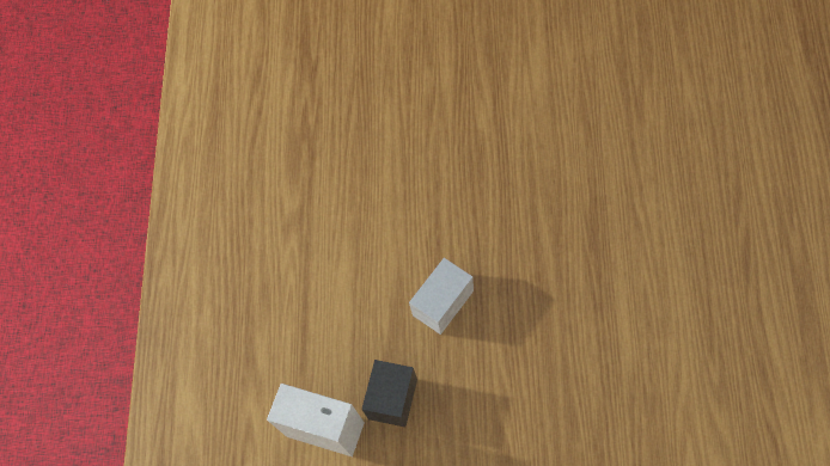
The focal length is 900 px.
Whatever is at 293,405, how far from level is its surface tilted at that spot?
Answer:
0 deg
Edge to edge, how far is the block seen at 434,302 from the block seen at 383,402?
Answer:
5 cm
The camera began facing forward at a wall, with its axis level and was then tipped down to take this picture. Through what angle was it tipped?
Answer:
66 deg
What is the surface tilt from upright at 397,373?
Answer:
90 deg
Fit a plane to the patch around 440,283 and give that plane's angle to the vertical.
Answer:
90 deg
